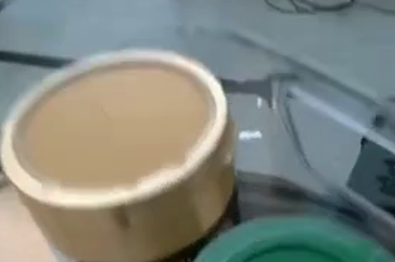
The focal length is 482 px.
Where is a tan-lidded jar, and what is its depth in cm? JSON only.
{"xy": [123, 139], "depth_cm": 11.6}
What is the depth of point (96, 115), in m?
0.124
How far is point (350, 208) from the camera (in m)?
0.220
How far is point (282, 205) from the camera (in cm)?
22.7
